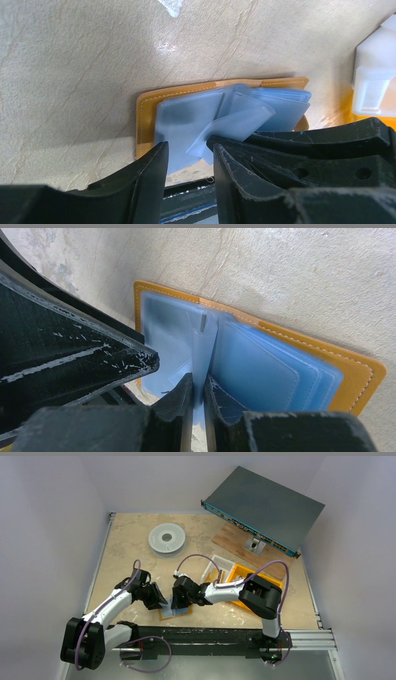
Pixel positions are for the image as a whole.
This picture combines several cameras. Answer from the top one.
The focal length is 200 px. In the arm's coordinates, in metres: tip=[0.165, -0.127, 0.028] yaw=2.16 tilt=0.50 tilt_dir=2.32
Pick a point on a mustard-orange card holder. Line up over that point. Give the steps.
Mustard-orange card holder: at (145, 122)
Spot straight below the gripper: (181, 131)
Gap right in the picture ≈ -0.024 m
Gap up in the picture ≈ 0.020 m
Picture right, in the arm's axes = (cos(yaw), sin(yaw)) = (cos(2.16), sin(2.16)) = (-0.556, 0.831)
Picture up, in the arm's axes = (-sin(yaw), cos(yaw)) = (-0.831, -0.556)
Move = gap right * picture right + gap up * picture up = -0.024 * (-0.556, 0.831) + 0.020 * (-0.831, -0.556) = (-0.003, -0.031) m
Goal = tip + move = (0.165, -0.127) + (-0.003, -0.031) = (0.162, -0.158) m
Length of the move = sqrt((-0.003)^2 + (-0.031)^2) = 0.031 m
Lined up before moving (within 0.02 m)? 0.031 >= 0.02, so no
